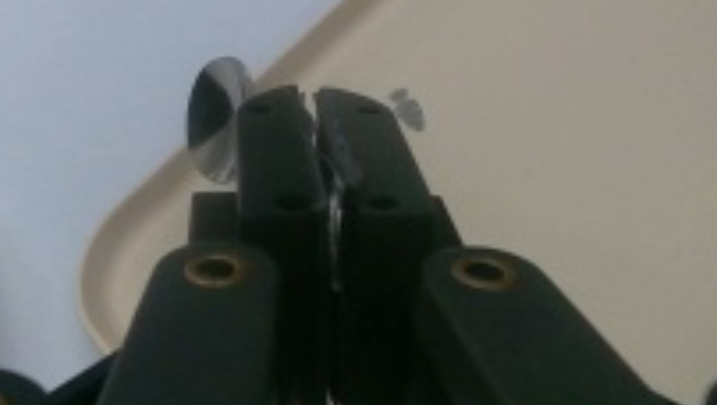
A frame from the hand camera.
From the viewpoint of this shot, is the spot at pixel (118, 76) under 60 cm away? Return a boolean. true
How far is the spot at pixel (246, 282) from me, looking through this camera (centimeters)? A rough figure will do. Roughly 8 cm.
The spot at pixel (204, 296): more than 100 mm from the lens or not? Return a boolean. false
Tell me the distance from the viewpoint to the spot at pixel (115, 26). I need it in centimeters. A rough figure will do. It's 33 cm away.
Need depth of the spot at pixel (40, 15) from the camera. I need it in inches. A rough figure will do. About 14 in from the camera.
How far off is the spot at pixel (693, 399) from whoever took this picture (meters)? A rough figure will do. Close to 0.19 m.
